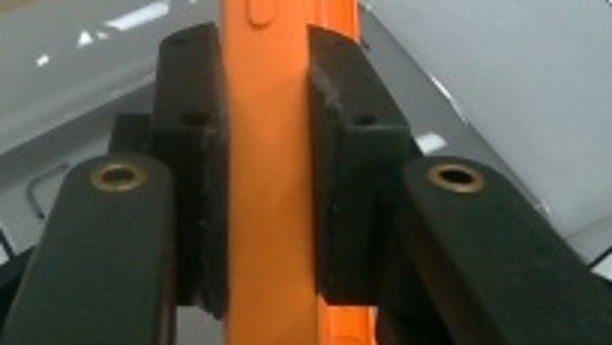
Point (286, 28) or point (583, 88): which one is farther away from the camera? point (583, 88)
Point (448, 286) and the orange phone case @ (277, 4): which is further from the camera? the orange phone case @ (277, 4)
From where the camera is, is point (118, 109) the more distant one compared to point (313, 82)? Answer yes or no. yes
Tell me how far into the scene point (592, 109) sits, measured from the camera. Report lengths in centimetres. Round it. roughly 29cm
